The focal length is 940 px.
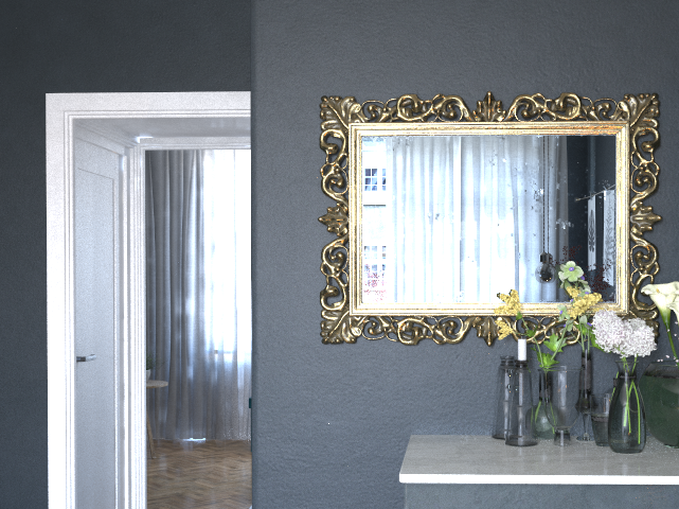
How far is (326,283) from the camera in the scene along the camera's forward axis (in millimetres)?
2924

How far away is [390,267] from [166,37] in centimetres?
188

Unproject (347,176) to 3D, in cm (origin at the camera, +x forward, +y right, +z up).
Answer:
(294, 3, 24)

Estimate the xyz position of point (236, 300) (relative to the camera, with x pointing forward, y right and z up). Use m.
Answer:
(8.78, -0.94, -0.43)

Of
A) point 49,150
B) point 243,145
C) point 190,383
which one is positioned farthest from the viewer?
point 190,383

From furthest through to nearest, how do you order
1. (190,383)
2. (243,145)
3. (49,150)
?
(190,383), (243,145), (49,150)

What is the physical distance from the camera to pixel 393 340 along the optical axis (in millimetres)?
2915

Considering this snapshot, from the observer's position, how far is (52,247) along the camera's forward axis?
423cm

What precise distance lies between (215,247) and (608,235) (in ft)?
20.9

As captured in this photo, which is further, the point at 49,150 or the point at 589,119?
the point at 49,150

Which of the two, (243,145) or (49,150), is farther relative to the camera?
(243,145)

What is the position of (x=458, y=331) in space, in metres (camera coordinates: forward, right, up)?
(2.91, 0.37, -0.24)

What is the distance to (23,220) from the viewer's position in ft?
14.1

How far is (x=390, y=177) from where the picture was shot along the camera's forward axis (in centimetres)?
293

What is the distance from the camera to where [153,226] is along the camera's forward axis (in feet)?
29.4

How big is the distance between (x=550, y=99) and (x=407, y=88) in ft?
1.46

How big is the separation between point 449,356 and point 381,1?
113cm

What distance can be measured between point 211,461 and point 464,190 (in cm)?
535

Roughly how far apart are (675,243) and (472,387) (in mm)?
770

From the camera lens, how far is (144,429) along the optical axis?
5.16m

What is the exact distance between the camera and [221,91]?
420 cm

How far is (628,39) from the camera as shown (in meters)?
2.88
